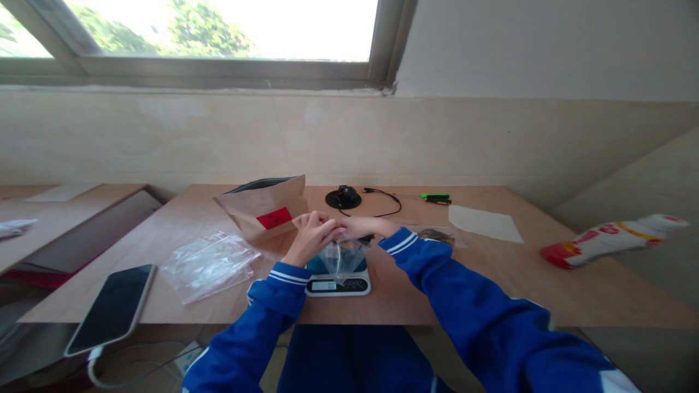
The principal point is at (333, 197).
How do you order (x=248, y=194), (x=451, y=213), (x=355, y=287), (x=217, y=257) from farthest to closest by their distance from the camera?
(x=451, y=213), (x=217, y=257), (x=355, y=287), (x=248, y=194)

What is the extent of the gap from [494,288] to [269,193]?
0.374 metres

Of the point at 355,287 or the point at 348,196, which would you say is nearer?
the point at 355,287

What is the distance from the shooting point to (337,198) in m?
0.586

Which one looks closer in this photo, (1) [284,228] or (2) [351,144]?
(1) [284,228]

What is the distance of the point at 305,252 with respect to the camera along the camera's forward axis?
30.3cm

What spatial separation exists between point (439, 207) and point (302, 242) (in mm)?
486

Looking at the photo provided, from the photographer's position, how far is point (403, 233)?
0.901 feet

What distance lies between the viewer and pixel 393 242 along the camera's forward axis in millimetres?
270

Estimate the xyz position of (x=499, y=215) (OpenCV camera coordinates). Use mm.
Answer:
(510, 74, 536)

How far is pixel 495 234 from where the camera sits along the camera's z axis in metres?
0.484

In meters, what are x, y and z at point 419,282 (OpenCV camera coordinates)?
(0.126, 0.166, 0.257)

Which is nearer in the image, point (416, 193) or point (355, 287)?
point (355, 287)

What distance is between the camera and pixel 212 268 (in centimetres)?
37.8

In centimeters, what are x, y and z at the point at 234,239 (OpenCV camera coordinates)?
(-24.9, 13.9, 43.8)

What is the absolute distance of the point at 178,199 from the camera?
59.1cm

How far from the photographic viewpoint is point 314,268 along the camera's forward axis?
1.177 feet

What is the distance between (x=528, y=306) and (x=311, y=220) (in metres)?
0.309

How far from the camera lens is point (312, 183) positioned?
2.242ft

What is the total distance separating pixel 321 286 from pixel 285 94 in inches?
23.54

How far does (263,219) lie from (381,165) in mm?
460

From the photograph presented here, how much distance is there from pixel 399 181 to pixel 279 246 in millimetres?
526

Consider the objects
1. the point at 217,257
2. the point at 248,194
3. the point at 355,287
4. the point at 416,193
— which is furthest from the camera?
the point at 416,193
